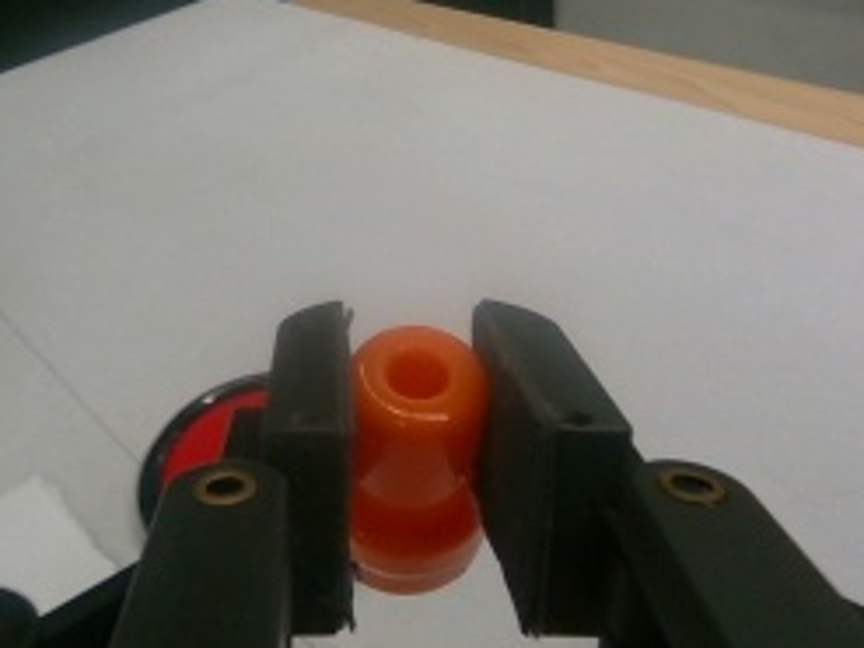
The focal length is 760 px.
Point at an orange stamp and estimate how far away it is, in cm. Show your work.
Location: (411, 460)
Edge pixels: (414, 594), (421, 328)
Size in the image = √((421 − 414)² + (594 − 328)²) = 266 px
True size ≈ 3.5 cm
Depth = focal length × true size / size in the image = 760 × 3.5 / 266 = 10.0 cm
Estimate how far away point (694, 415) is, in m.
0.212
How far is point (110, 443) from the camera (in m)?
0.231
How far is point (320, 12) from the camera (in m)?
0.517
